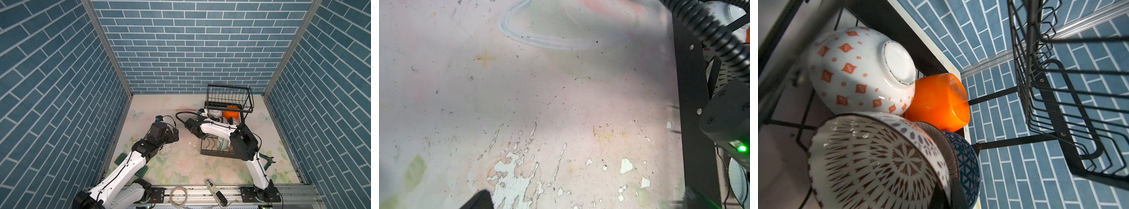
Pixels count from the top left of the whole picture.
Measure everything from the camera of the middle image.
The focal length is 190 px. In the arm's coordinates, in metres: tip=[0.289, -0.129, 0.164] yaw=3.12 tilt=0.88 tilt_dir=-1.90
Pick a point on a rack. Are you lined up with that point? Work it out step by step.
Rack: pixel (691, 75)
Going straight down, the gripper lands at: (538, 178)
Gap right in the image ≈ 0.208 m
Gap up in the image ≈ 0.130 m
Image right, in the arm's axes = (cos(yaw), sin(yaw)) = (cos(3.12), sin(3.12)) = (-1.000, 0.022)
Image up, in the arm's axes = (-sin(yaw), cos(yaw)) = (-0.022, -1.000)
Move = gap right × image right + gap up × image up = 0.208 × (-1.000, 0.022) + 0.130 × (-0.022, -1.000) = (-0.211, -0.125) m
Goal = tip + move = (0.289, -0.129) + (-0.211, -0.125) = (0.078, -0.254) m
Length of the move = √((-0.211)² + (-0.125)²) = 0.245 m
Lined up (within 0.02 m)? 0.245 ≥ 0.02, so no
